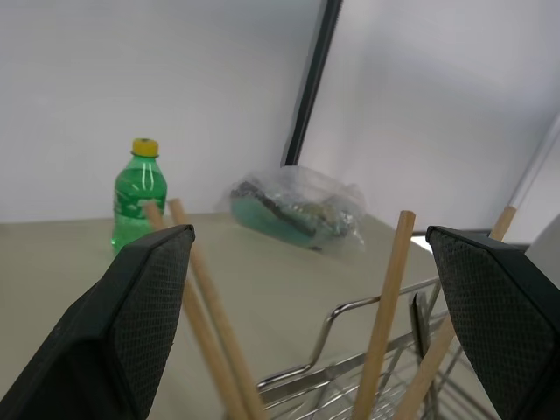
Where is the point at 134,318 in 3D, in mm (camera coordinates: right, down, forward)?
(-27, 20, 64)

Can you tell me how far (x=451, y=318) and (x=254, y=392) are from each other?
4.01 inches

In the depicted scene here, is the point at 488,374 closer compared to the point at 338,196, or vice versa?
the point at 488,374

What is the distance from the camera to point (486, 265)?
0.242 ft

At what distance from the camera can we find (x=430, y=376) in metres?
0.161

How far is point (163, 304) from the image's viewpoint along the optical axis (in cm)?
7.7

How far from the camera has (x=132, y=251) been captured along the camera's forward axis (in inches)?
2.95

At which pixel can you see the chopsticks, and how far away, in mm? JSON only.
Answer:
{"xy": [385, 316], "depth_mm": 171}

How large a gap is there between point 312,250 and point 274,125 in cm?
42.7

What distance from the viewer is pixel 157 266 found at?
7.5 centimetres

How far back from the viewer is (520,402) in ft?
0.210

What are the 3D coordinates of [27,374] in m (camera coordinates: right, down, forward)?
(-0.039, 0.026, 0.053)

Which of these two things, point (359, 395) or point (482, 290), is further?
point (359, 395)

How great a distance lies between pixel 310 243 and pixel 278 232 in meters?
0.059

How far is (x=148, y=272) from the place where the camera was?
7.1 cm

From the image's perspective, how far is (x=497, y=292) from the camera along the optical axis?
0.231 feet

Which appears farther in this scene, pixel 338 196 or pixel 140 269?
pixel 338 196
